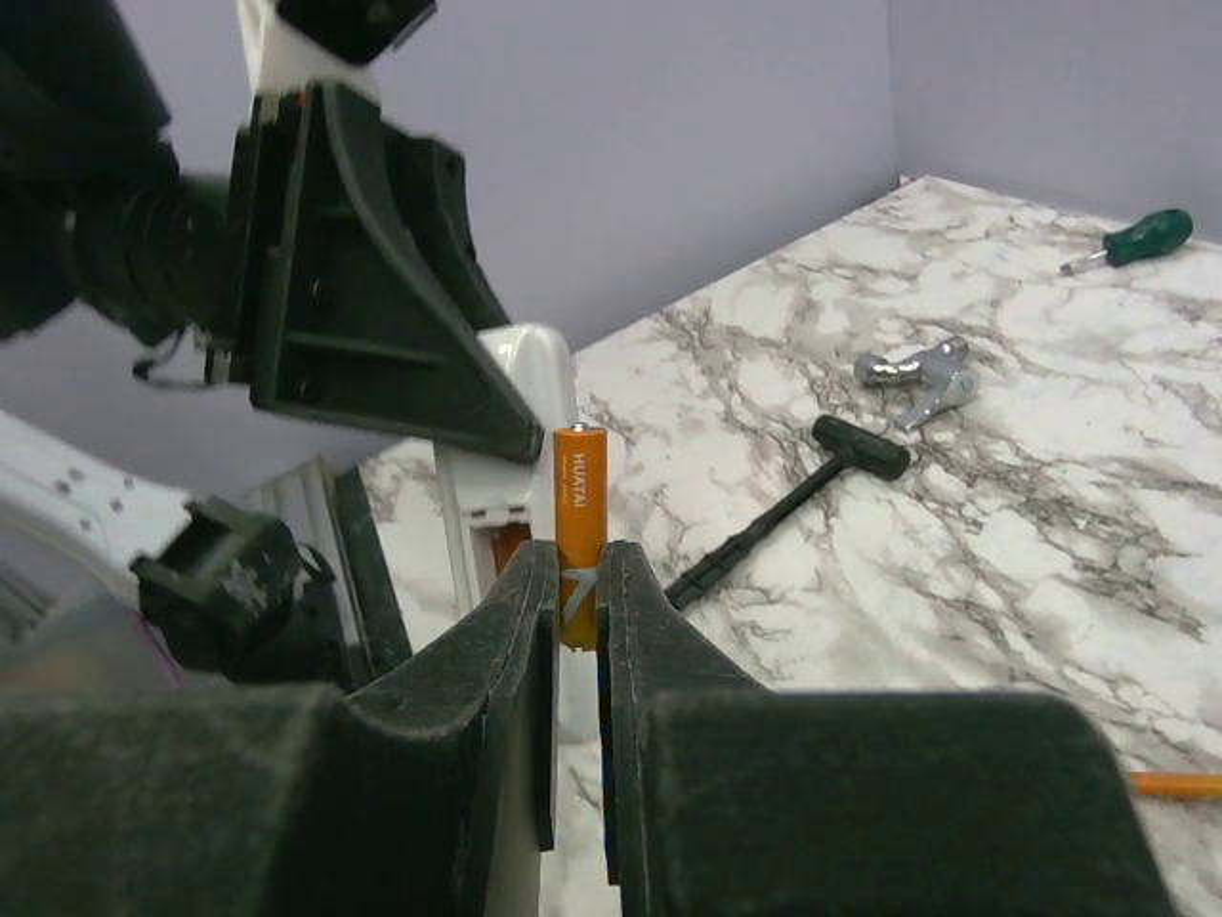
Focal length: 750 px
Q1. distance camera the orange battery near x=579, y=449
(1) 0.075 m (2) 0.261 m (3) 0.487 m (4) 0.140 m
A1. 4

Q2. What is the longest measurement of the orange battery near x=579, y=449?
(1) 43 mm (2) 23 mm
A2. 1

